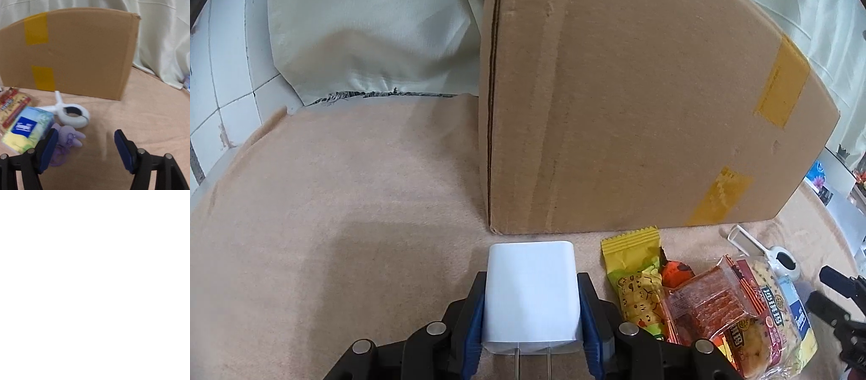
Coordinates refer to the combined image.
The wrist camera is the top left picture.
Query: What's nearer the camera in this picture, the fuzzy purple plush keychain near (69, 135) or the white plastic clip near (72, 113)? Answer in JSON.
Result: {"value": "fuzzy purple plush keychain"}
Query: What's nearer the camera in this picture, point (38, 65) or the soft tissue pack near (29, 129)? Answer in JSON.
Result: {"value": "soft tissue pack near (29, 129)"}
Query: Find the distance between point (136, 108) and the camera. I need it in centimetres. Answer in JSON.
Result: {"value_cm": 18.9}
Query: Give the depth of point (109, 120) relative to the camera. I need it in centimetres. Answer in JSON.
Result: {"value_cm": 15.9}
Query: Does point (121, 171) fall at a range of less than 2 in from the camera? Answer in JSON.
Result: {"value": false}
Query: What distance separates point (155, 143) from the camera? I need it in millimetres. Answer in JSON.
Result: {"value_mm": 128}
